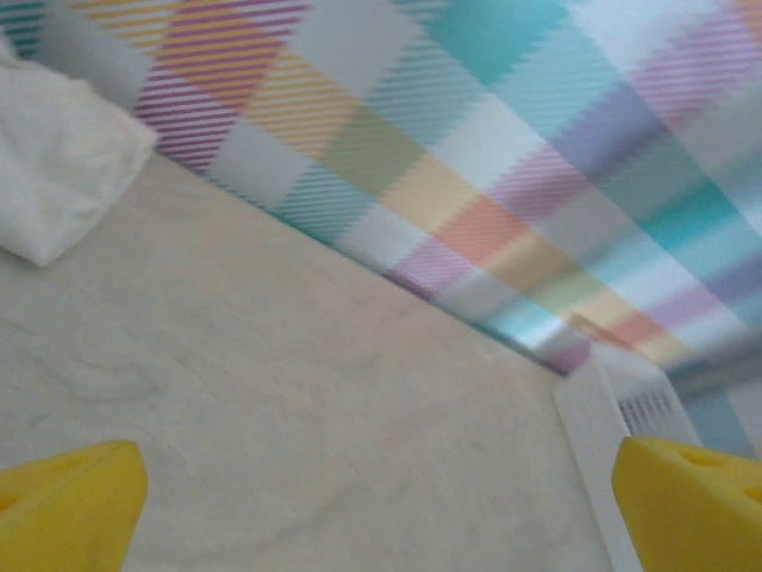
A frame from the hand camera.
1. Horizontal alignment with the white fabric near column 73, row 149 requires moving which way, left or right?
left
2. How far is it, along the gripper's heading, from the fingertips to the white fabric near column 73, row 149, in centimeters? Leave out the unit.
32.0
